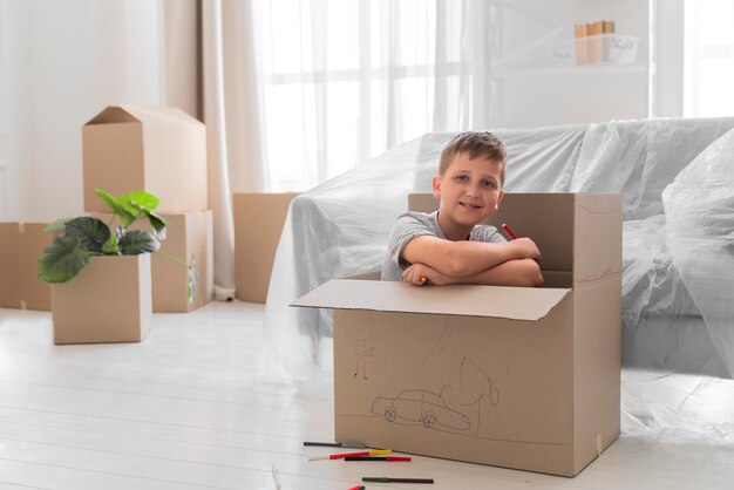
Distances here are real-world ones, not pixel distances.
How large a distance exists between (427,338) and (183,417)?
63cm

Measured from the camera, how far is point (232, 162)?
386cm

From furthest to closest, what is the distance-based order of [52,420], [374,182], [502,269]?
[374,182]
[52,420]
[502,269]

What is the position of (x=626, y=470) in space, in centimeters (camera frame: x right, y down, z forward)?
(44, 39, 144)

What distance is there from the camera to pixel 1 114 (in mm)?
3787

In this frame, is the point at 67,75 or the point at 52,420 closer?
the point at 52,420

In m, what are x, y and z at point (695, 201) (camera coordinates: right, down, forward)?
(0.68, -0.09, 1.75)

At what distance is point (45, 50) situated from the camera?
393cm

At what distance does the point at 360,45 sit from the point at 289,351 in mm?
1815

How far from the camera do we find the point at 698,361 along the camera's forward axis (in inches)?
65.5

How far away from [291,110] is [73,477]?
252 centimetres

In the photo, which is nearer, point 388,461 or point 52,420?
point 388,461

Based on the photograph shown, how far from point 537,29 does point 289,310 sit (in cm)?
171

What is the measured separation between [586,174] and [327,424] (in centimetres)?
98

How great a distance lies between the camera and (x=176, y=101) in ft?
12.4

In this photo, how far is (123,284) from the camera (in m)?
2.65

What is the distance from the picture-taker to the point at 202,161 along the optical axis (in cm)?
365

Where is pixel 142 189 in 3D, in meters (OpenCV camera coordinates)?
(-0.86, -0.21, 3.22)

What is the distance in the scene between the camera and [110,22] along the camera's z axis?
3.80 m

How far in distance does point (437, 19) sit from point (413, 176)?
1.26 metres

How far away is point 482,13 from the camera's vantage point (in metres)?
3.26

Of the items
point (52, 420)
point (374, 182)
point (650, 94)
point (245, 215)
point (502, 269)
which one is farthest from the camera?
point (245, 215)
